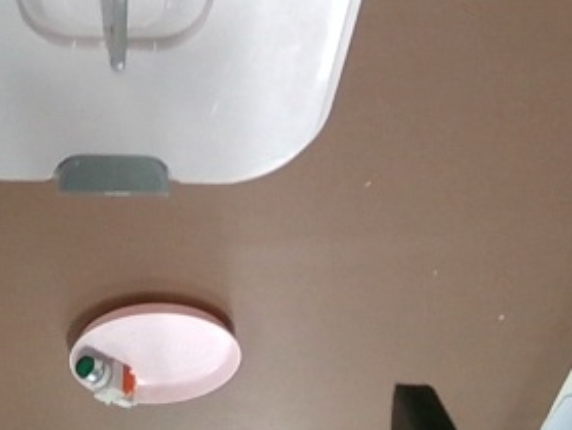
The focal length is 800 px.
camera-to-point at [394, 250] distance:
80.2 centimeters
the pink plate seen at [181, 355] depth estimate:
88.5 centimeters
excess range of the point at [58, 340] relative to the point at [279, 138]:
40.6 centimeters
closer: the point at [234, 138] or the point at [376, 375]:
The point at [234, 138]
